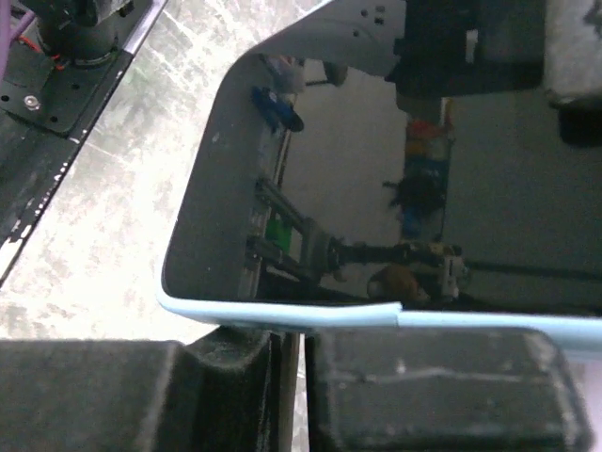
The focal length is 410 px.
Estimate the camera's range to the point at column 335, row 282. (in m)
Depth: 0.071 m.
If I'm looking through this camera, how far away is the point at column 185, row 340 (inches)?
Approximately 15.0 in.
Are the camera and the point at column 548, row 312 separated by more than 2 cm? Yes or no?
yes
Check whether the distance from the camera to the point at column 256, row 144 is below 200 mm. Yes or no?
yes
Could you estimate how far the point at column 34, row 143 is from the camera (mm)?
That's 376 mm.
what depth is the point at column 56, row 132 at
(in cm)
About 38.1 cm from the camera.
